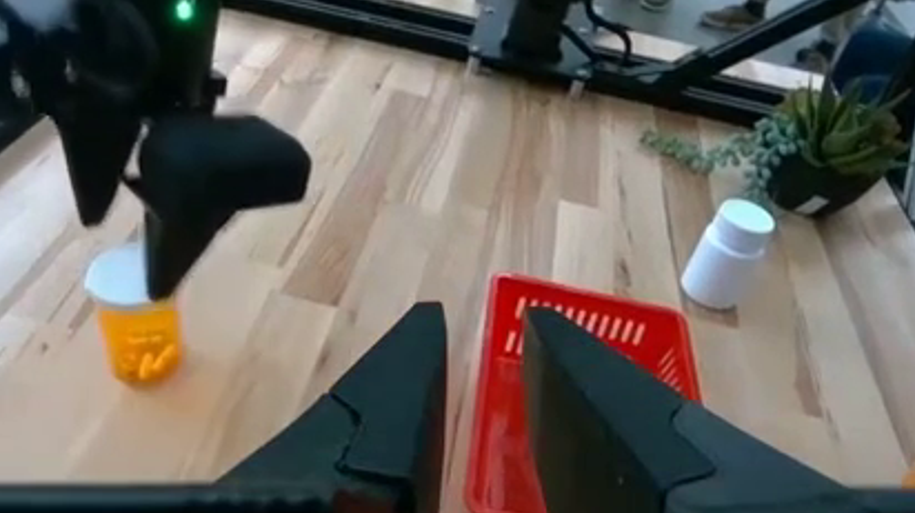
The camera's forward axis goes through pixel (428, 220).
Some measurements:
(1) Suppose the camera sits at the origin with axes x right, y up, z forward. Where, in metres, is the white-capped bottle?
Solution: (0.199, -0.034, 0.486)
